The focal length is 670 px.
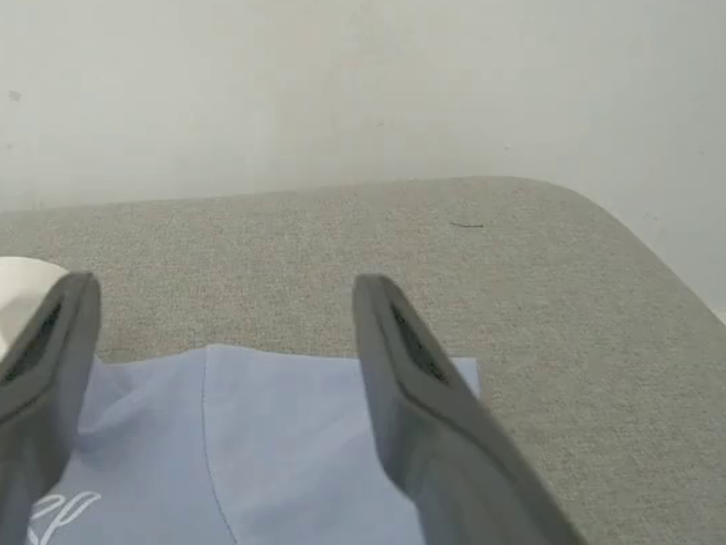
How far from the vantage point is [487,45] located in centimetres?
57.5

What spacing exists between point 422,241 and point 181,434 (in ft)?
0.69

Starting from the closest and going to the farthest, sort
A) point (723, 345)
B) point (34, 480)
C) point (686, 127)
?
point (34, 480) < point (723, 345) < point (686, 127)

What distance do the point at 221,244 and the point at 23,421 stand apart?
0.35 meters

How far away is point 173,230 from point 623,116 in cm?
43.3

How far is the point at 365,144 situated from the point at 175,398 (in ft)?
1.21

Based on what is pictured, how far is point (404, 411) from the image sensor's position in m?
0.09

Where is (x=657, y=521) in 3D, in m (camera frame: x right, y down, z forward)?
(0.110, 0.094, 0.290)

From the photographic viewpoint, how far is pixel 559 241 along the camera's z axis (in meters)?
0.46

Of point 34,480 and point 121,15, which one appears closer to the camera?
point 34,480

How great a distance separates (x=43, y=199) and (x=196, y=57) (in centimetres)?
20.1

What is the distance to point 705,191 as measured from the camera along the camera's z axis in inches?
28.41

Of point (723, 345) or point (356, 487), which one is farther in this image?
point (723, 345)

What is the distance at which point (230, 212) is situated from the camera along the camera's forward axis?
0.46 meters

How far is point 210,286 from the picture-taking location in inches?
14.96

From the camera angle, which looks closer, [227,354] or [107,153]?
[227,354]

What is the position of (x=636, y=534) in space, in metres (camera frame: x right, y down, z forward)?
(0.100, 0.098, 0.284)

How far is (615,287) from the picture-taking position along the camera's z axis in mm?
422

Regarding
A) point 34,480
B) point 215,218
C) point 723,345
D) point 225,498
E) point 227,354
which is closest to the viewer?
point 34,480

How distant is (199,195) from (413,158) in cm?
20.1

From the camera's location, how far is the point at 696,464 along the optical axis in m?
0.32

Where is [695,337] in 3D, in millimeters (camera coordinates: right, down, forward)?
(171, 33, 395)

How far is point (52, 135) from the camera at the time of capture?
0.54 meters
